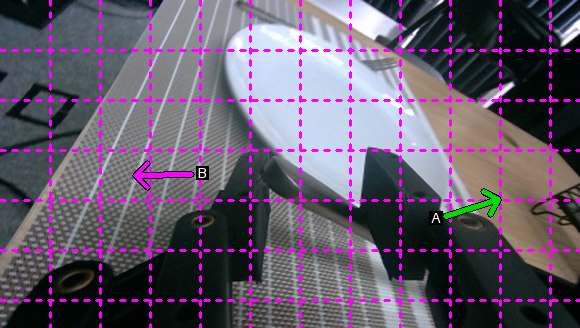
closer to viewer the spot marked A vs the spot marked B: spot marked B
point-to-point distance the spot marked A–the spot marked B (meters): 0.35
